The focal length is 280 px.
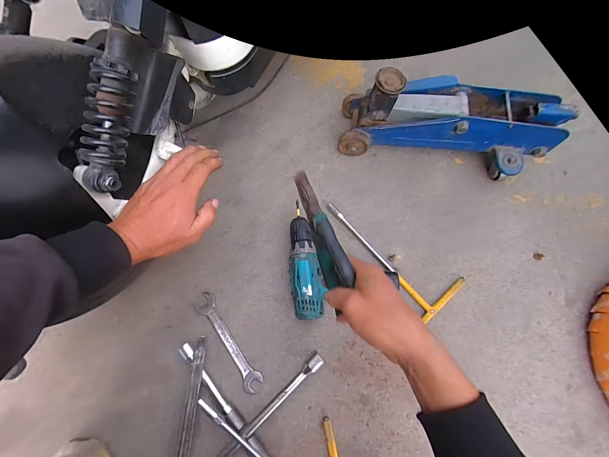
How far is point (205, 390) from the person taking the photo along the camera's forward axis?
1.560ft

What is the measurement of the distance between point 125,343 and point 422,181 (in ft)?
2.156

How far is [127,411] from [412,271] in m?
0.560

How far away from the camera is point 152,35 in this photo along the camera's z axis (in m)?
0.388

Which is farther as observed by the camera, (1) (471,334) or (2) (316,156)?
(2) (316,156)

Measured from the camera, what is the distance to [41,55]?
283 mm

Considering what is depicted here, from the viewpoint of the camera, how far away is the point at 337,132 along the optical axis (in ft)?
2.048

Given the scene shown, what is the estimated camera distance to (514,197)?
57.1cm

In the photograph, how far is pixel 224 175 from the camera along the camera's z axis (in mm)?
605

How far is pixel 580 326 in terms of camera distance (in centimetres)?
49.7

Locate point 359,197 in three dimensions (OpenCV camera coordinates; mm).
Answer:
(116, -66, 589)

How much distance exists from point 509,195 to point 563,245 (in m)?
0.129

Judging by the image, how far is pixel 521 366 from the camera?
1.610 feet

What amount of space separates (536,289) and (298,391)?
472 millimetres

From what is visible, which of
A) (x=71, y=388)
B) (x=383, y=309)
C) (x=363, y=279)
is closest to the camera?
(x=383, y=309)

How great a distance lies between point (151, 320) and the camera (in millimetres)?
534

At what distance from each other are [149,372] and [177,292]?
0.466 ft

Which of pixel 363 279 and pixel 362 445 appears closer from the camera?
pixel 363 279

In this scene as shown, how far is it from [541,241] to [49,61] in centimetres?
77.4

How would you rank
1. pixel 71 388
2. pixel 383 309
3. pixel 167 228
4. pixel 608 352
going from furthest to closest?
1. pixel 71 388
2. pixel 608 352
3. pixel 167 228
4. pixel 383 309

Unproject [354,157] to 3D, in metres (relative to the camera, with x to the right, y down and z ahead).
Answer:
(0.109, -0.154, 0.609)

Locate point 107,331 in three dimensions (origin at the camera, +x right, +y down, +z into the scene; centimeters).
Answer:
(-36.5, 18.9, 52.7)
